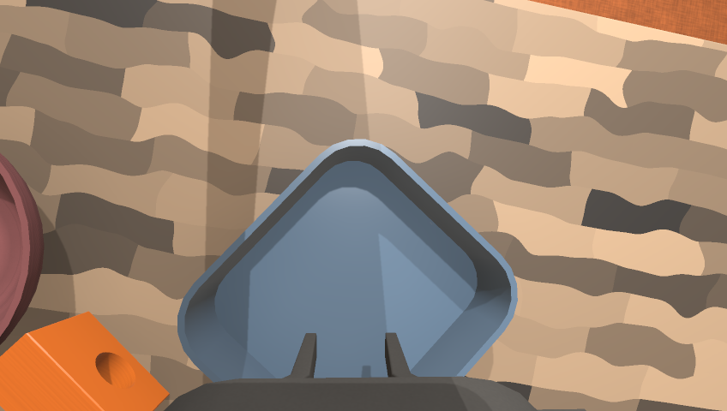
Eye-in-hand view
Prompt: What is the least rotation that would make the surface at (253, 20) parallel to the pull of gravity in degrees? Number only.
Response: 90

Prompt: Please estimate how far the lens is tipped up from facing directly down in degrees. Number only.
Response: 5

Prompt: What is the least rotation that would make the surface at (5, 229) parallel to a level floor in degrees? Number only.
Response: 3

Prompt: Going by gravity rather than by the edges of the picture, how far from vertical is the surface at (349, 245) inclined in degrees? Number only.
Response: 90

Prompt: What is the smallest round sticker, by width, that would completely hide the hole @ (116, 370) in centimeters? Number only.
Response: 2

